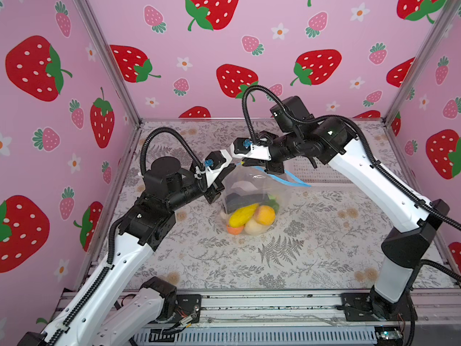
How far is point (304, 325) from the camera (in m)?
0.733
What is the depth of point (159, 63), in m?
1.060
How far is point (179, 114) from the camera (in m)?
1.263
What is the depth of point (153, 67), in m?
1.068
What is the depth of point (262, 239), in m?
0.889
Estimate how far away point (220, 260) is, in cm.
84.7
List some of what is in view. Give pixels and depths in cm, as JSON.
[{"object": "aluminium frame rail", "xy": [227, 319], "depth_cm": 74.3}]
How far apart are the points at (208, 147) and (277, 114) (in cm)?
63.1
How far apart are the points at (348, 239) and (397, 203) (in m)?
0.492
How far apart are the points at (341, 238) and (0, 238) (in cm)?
92.5
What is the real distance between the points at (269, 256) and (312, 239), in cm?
15.6
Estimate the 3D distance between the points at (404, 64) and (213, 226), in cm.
97.4
